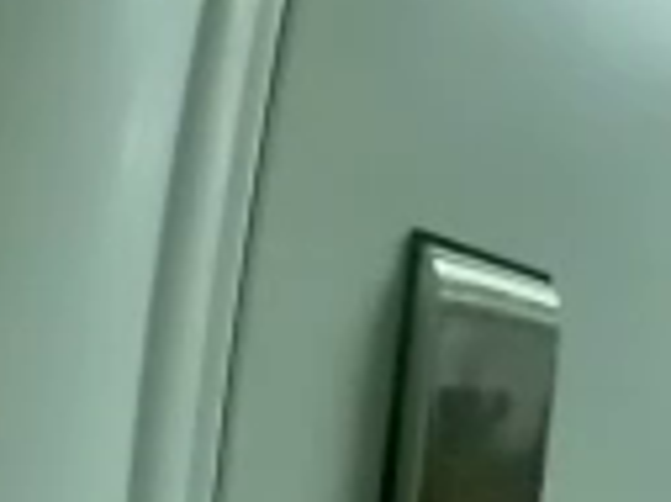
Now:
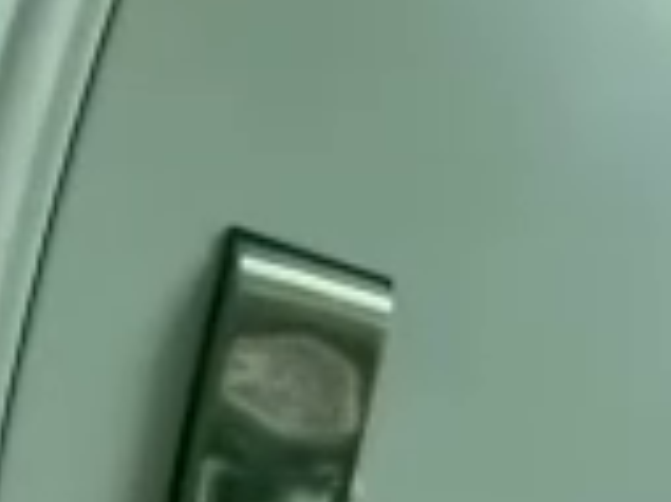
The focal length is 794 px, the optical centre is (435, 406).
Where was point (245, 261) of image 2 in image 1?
[433, 264]
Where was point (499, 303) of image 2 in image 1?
[627, 292]
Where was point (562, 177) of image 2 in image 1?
[663, 164]
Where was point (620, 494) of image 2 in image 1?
out of view
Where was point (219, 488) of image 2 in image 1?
out of view
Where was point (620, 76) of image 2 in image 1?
out of view
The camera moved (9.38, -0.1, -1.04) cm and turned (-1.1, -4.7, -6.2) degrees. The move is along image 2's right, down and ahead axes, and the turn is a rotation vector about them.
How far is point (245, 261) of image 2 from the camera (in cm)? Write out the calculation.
Same point in image 1: (433, 264)
Lens distortion: small
With the camera's turn undone = (433, 264) rotated by (1.1, 4.7, 6.2) degrees = (515, 252)
Shift in x = 515 - 245 = 270 px
Pixels from centre = 515 - 435 = 80 px
Depth = (focal length * move right - pixels from centre * move ahead) / shift = (794 * 9.38 - 80 * (-1.04)) / 270 = (7447.72 - (-83.2)) / 270 = 7530.92 / 270 = 27.9 cm
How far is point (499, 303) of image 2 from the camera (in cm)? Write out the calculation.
Same point in image 1: (627, 292)
Lens distortion: small
With the camera's turn undone = (627, 292) rotated by (1.1, 4.7, 6.2) degrees = (710, 299)
Shift in x = 710 - 499 = 211 px
Pixels from centre = 710 - 435 = 275 px
Depth = (focal length * move right - pixels from centre * move ahead) / shift = (794 * 9.38 - 275 * (-1.04)) / 211 = (7447.72 - (-286)) / 211 = 7733.72 / 211 = 36.7 cm
